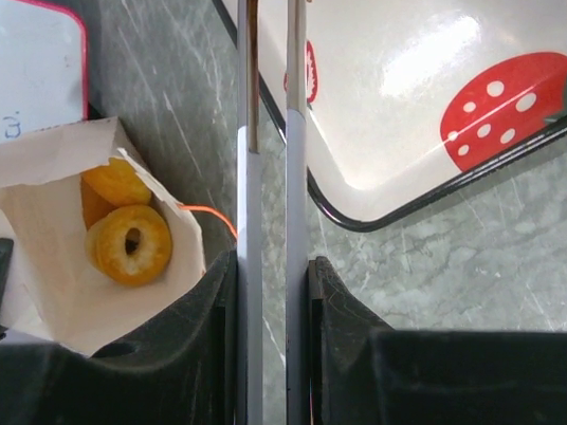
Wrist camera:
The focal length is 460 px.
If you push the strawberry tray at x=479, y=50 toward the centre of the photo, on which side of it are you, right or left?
Right.
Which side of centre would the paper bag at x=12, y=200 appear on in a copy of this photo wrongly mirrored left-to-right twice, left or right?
Left.
